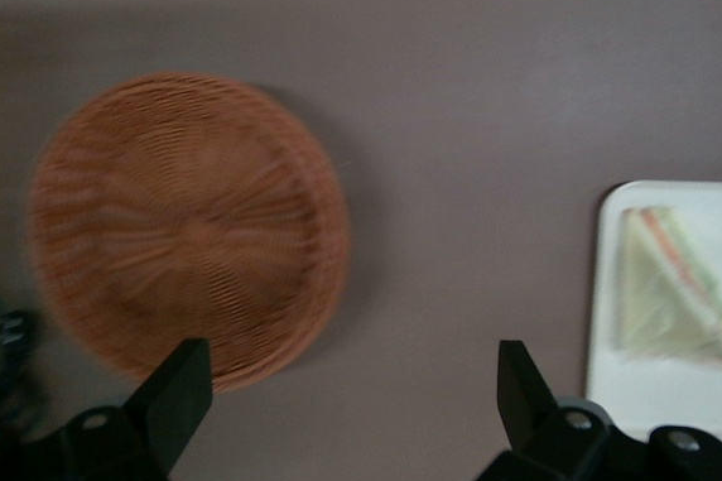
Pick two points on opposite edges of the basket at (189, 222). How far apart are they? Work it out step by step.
Actual span ≈ 29.0 cm
Edge pixels: (30, 205), (348, 254)
Apparent span = √((348 - 30)² + (254 - 205)²) = 322 px
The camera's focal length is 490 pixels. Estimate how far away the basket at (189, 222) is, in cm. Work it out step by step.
Depth = focal length · actual span / apparent span = 490 · 29.0 / 322 = 44.1 cm
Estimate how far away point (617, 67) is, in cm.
46.4
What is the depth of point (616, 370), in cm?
49.3
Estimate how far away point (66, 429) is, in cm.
10.1
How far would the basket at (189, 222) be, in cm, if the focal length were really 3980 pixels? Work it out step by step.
Depth = focal length · actual span / apparent span = 3980 · 29.0 / 322 = 358.4 cm
